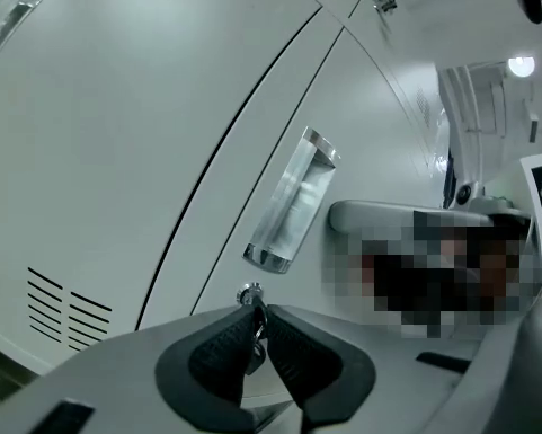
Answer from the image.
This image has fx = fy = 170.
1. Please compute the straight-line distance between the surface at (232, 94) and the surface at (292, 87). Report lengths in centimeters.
~4.7 centimeters
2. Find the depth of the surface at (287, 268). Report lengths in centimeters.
~13.5 centimeters
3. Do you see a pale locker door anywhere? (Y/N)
Y
